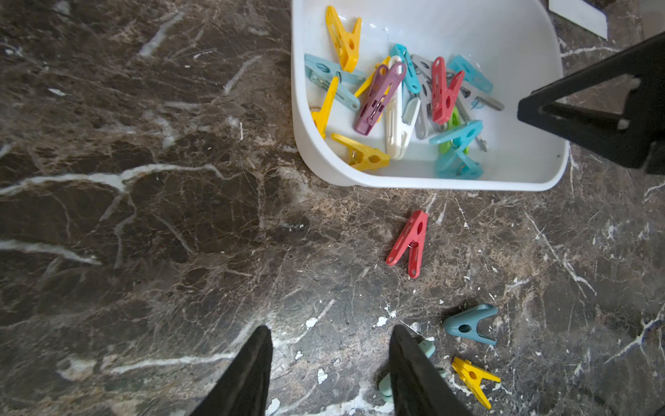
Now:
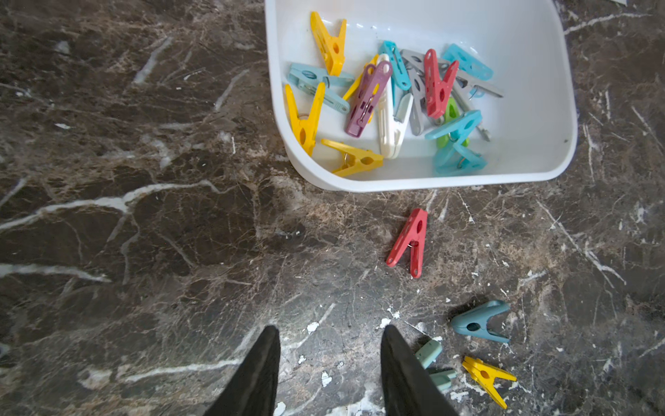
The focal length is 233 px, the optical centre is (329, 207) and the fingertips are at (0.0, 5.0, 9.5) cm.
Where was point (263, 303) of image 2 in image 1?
[263, 296]
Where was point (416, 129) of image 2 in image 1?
[421, 133]
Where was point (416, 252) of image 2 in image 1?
[415, 253]
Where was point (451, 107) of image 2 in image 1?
[454, 115]
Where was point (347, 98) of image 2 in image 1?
[358, 95]
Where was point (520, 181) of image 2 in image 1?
[515, 189]
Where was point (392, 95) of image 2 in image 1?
[401, 97]
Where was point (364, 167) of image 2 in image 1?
[371, 165]
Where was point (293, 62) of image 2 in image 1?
[307, 54]
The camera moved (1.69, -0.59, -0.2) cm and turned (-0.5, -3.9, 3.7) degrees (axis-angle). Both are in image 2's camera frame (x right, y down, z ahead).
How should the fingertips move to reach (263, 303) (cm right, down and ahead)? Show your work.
Match in image 1: (263, 296)
Lens distortion: small
Corrected for the turn = (263, 296) rotated by (0.5, 3.9, -3.7) degrees = (286, 296)
Shift in x = 286 - 263 = 23 px
Pixels from centre = 286 - 329 = -43 px
Depth = (focal length * move right - pixels from centre * move ahead) / shift = (233 * 1.69 - (-43) * (-0.2)) / 23 = (393.77 - 8.6) / 23 = 385.17 / 23 = 16.7 cm
Right of the camera ≈ -4.7 cm
Down from the camera ≈ 6.4 cm
From the fingertips = (right, down, depth) - fingertips = (-4.7, 6.4, 16.7) - (0.0, 5.0, 9.5) = (-4.7, 1.4, 7.2) cm
Between the fingers? no
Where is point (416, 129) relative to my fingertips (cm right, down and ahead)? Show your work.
Match in image 1: (421, 133)
Lens distortion: small
Corrected for the turn = (421, 133) rotated by (0.5, 3.9, -3.7) degrees = (435, 122)
Shift in x = 435 - 416 = 19 px
Pixels from centre = 435 - 329 = 106 px
Depth = (focal length * move right - pixels from centre * move ahead) / shift = (233 * 1.69 - 106 * (-0.2)) / 19 = (393.77 - (-21.2)) / 19 = 414.97 / 19 = 21.8 cm
Right of the camera ≈ 8.2 cm
Down from the camera ≈ -6.9 cm
From the fingertips = (right, down, depth) - fingertips = (8.2, -6.9, 21.8) - (0.0, 5.0, 9.5) = (8.2, -11.9, 12.3) cm
Between the fingers? no
